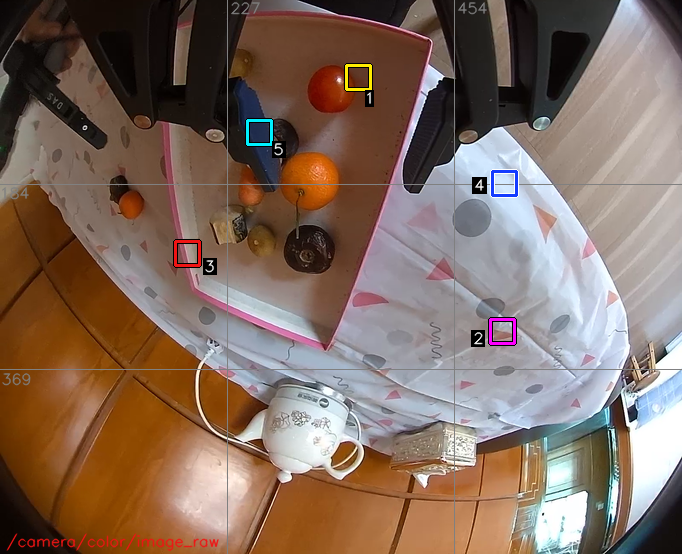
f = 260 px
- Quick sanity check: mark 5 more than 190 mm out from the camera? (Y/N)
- N
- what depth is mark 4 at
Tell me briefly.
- Estimated at 167 mm.
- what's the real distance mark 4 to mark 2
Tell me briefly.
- 160 mm or so.
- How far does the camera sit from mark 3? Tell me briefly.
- Roughly 259 mm from the viewpoint.
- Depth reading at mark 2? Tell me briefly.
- It's roughly 237 mm from the lens.
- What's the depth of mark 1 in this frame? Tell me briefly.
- It's roughly 138 mm from the lens.
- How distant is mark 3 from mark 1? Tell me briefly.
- 247 mm or so.
